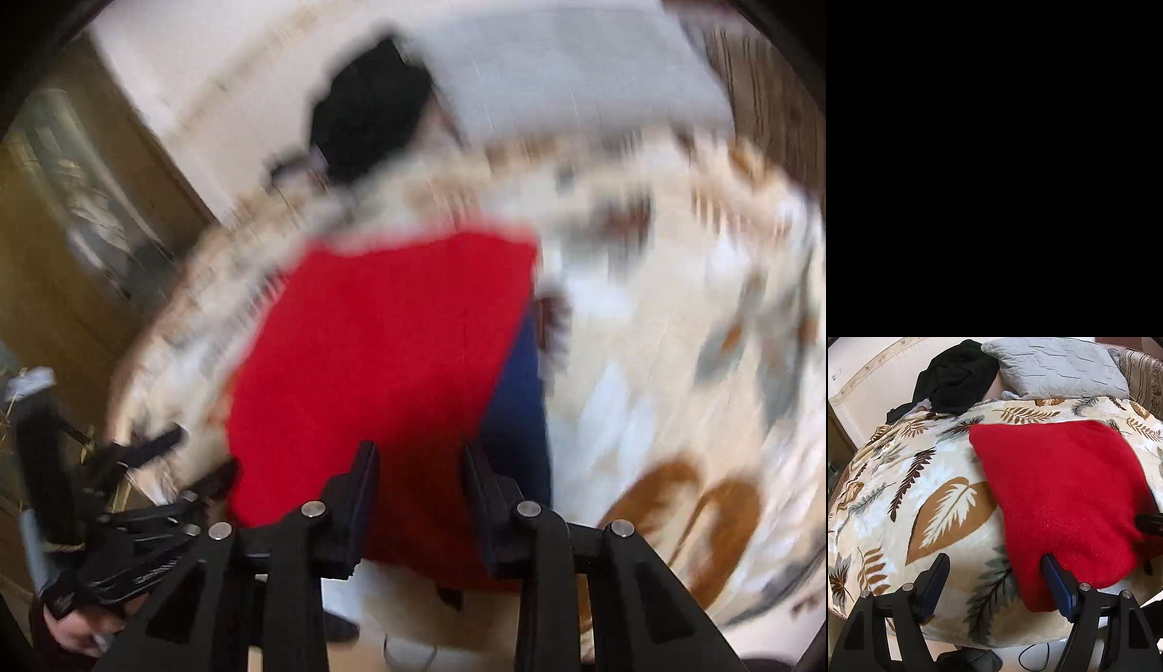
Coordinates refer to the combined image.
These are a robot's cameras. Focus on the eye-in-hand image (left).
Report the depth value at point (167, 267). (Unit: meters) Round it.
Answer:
That's 0.94 m.
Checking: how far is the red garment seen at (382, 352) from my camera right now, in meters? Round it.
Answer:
That's 0.14 m.
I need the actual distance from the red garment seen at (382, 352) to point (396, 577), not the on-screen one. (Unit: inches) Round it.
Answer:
The distance is about 5 in.
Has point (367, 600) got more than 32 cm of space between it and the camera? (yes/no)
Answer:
No.
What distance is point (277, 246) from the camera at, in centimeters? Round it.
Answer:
Around 52 cm.
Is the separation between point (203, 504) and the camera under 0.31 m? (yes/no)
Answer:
Yes.
